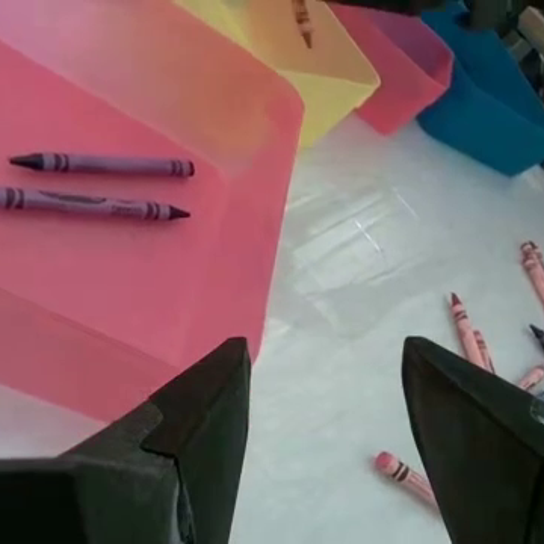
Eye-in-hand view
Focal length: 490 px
If I rotate the picture 90 degrees clockwise, is the gripper below or above the pink crayon at pixel (389,466)? Above.
In a mirrored copy of this image, which would be further right, the pink crayon at pixel (389,466) or the purple crayon at pixel (2,197)? The purple crayon.
Sorting the image centre and the pink tray at pixel (73,304) by x descending, which comes first, the centre or the object? The centre.
